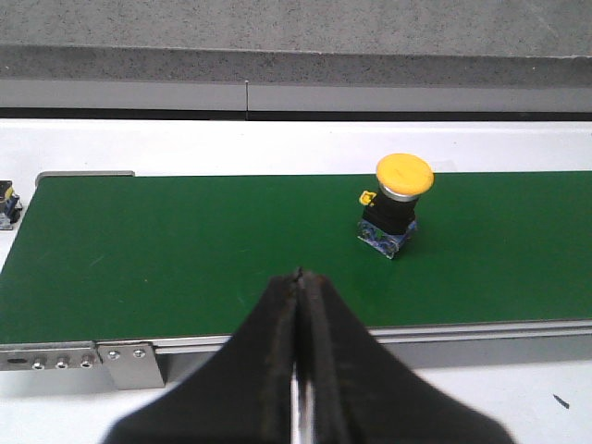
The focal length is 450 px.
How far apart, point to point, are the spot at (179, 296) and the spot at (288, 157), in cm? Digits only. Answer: 24
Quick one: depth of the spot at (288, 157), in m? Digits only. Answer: 0.51
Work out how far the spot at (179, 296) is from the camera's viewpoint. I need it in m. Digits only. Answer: 0.31
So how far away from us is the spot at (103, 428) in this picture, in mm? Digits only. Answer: 314
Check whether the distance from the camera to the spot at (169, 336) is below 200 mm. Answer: no
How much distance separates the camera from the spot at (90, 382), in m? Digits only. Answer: 0.33
